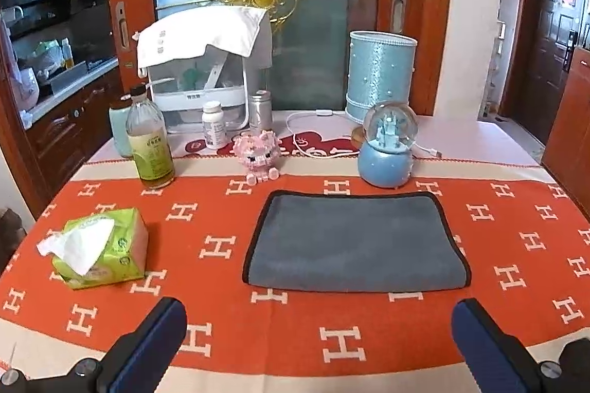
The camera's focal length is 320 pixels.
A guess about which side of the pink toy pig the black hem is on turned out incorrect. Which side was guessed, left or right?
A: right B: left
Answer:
B
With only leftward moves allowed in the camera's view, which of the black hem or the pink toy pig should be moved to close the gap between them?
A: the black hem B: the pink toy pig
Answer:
A
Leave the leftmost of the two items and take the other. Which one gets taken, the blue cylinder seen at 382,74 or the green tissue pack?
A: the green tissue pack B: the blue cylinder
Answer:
B
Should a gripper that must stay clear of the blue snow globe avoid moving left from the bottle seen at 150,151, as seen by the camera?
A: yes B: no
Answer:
B
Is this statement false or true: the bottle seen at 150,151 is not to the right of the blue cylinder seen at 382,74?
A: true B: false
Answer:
A
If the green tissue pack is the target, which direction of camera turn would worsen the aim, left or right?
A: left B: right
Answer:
B
